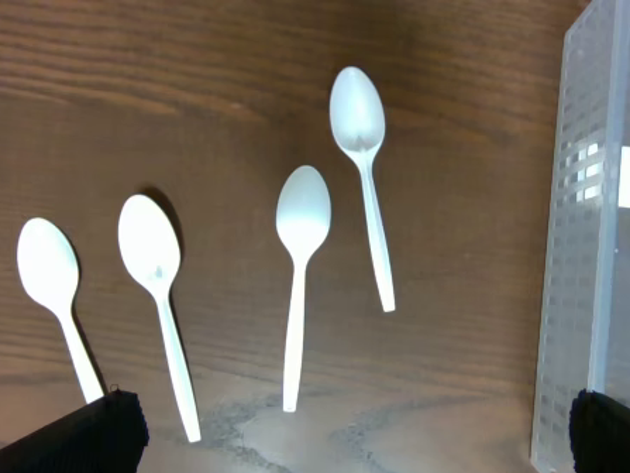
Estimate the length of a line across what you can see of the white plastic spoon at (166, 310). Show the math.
Physical size ~ 15.8 cm
Opposite edges: (134, 195), (198, 420)
Apparent size = sqrt((198 - 134)**2 + (420 - 195)**2) = 234 px
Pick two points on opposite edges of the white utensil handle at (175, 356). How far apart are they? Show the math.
Physical size ~ 9.9 cm
Opposite edges: (164, 298), (193, 441)
Apparent size = sqrt((193 - 164)**2 + (441 - 298)**2) = 146 px
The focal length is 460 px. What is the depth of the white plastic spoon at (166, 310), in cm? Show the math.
Distance = focal length * physical size / apparent size = 460 * 15.8 / 234 = 31.1 cm
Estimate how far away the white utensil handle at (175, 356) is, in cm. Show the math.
Distance = focal length * physical size / apparent size = 460 * 9.9 / 146 = 31.2 cm
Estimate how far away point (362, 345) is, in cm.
32.0
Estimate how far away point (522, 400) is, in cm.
32.5
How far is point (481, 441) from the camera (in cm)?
32.2
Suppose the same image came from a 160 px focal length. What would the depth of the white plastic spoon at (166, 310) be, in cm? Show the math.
Distance = focal length * physical size / apparent size = 160 * 15.8 / 234 = 10.8 cm
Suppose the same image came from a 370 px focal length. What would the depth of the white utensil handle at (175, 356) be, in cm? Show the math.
Distance = focal length * physical size / apparent size = 370 * 9.9 / 146 = 25.1 cm
